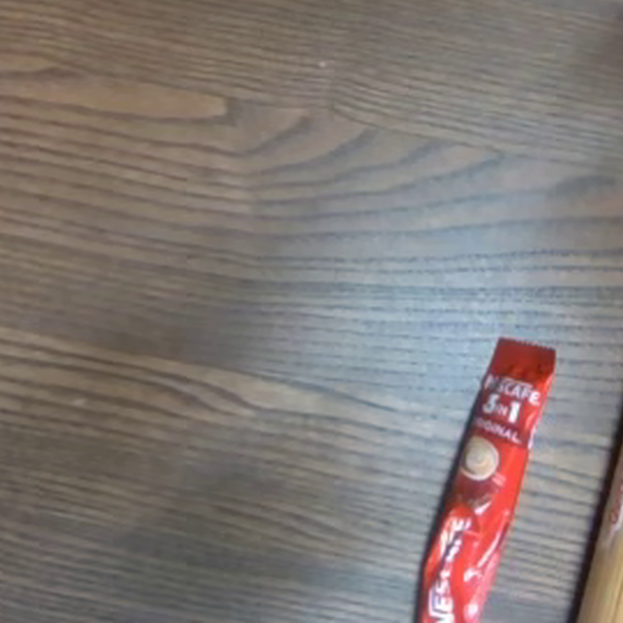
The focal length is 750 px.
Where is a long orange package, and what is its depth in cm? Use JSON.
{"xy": [460, 566], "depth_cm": 30.5}
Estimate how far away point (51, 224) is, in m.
0.337
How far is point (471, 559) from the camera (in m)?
0.305
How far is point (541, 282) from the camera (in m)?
0.343
